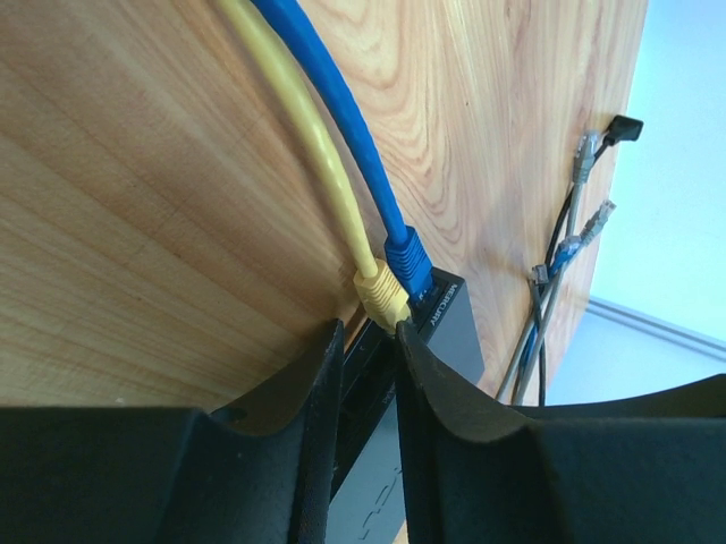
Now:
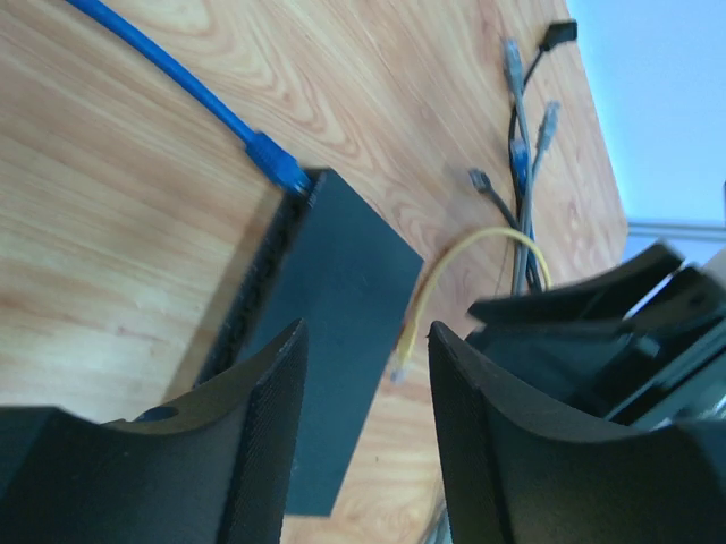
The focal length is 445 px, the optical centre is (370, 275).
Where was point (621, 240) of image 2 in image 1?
[580, 315]
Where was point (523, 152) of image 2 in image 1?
[574, 249]
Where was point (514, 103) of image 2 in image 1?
[570, 193]
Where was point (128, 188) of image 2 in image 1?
[244, 289]
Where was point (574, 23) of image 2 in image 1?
[641, 123]
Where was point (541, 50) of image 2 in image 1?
[606, 142]
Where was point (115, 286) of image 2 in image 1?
hidden
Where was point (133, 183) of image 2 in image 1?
[251, 281]
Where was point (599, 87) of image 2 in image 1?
[620, 179]
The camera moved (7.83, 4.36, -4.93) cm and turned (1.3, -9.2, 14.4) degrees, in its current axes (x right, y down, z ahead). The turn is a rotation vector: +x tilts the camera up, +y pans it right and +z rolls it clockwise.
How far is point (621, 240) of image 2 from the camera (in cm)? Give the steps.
In image 1: (580, 315)
Lens distortion: small
Without the rotation = (580, 315) rotated by (-1.3, 9.2, -14.4) degrees = (680, 261)
Parallax in x = 680 - 621 = 59 px
Pixels from centre = 680 - 370 = 310 px
Depth = (focal length · move right - pixels from centre · move ahead) / parallax = (445 · 7.83 - 310 · (-4.93)) / 59 = (3484.35 - (-1528.3)) / 59 = 5012.65 / 59 = 85.0 cm
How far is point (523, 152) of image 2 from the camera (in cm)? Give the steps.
In image 1: (574, 249)
Lens distortion: small
Without the rotation = (574, 249) rotated by (-1.3, 9.2, -14.4) degrees = (653, 193)
Parallax in x = 653 - 523 = 130 px
Pixels from centre = 653 - 370 = 283 px
Depth = (focal length · move right - pixels from centre · move ahead) / parallax = (445 · 7.83 - 283 · (-4.93)) / 130 = (3484.35 - (-1395.19)) / 130 = 4879.54 / 130 = 37.5 cm
